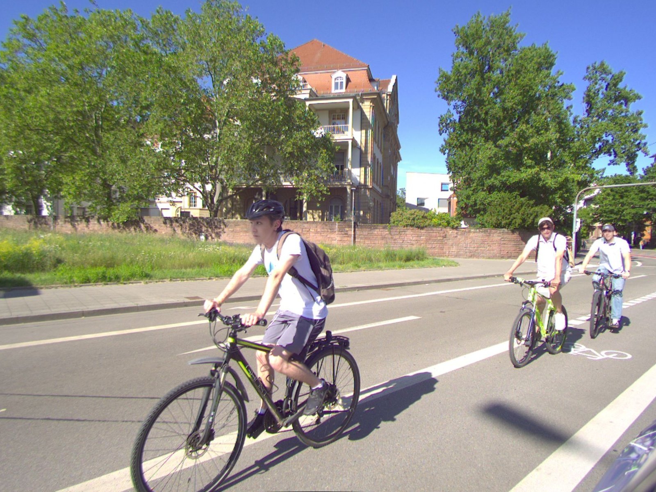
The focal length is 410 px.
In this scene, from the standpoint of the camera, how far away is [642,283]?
633 inches

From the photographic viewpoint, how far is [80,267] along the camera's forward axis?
35.3ft

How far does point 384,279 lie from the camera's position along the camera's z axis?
47.1 feet

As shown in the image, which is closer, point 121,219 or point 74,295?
point 74,295

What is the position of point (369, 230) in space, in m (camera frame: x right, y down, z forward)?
(3.04, -1.11, 29.86)

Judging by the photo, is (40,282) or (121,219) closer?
(40,282)

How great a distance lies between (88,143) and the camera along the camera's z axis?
35664 mm

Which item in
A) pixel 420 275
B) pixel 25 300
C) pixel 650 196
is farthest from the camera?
pixel 650 196

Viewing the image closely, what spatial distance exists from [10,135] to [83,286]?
29544mm

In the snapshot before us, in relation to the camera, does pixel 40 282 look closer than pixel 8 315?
No

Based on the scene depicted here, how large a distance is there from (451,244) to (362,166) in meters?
15.0

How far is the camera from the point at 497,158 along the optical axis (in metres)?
33.7

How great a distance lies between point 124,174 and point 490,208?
2762 cm

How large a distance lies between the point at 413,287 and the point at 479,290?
6.68ft

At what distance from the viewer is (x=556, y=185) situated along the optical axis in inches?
1242

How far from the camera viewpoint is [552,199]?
106 feet

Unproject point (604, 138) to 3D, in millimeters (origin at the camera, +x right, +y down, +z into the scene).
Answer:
(20693, -7725, 30988)

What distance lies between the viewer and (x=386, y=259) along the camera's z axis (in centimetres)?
2061

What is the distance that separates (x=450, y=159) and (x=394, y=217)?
1320 cm

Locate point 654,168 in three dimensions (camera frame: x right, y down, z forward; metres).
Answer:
(60.10, -13.69, 76.45)

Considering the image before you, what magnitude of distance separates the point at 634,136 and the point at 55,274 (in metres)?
35.4

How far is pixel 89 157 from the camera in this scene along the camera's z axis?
32633 millimetres

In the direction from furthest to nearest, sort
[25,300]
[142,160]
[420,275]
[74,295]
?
1. [142,160]
2. [420,275]
3. [74,295]
4. [25,300]
